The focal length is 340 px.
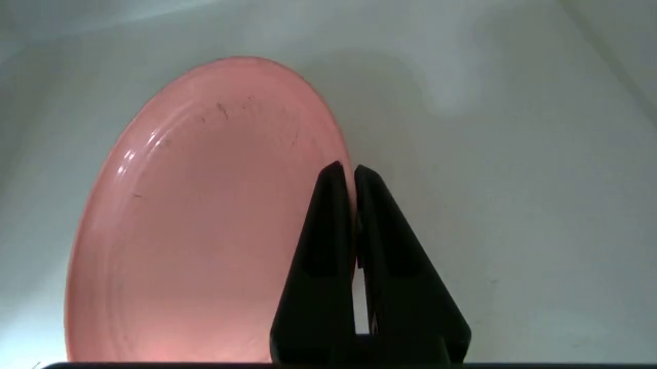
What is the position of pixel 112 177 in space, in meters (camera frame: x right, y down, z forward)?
(-0.114, -0.004, 0.178)

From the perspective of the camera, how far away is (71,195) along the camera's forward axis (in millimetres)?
225

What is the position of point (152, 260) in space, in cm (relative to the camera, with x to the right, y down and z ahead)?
(-8.6, 3.8, 16.7)

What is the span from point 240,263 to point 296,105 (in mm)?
76

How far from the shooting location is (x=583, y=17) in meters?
0.179

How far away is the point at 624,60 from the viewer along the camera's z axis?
0.501 feet

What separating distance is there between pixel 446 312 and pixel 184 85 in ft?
0.513

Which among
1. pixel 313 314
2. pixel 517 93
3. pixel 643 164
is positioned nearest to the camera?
pixel 313 314

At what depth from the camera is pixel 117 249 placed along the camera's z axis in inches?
6.73

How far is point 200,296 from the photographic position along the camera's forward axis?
156 millimetres

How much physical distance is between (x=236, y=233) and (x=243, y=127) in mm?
49

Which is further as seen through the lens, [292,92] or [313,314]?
[292,92]

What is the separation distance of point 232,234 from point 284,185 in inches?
1.46

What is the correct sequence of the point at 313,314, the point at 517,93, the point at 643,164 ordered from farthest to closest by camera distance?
the point at 517,93
the point at 643,164
the point at 313,314

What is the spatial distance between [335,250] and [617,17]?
0.670ft

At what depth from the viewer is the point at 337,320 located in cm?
6.7

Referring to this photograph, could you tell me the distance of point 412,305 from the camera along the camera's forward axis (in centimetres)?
7.1

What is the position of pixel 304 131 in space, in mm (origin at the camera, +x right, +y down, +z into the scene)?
(-8, -21, 133)

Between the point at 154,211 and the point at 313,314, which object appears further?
the point at 154,211

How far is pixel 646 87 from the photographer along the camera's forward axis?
0.459 feet

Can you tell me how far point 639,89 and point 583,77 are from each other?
0.84 inches

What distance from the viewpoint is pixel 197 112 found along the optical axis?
16.5 cm

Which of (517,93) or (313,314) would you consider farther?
(517,93)
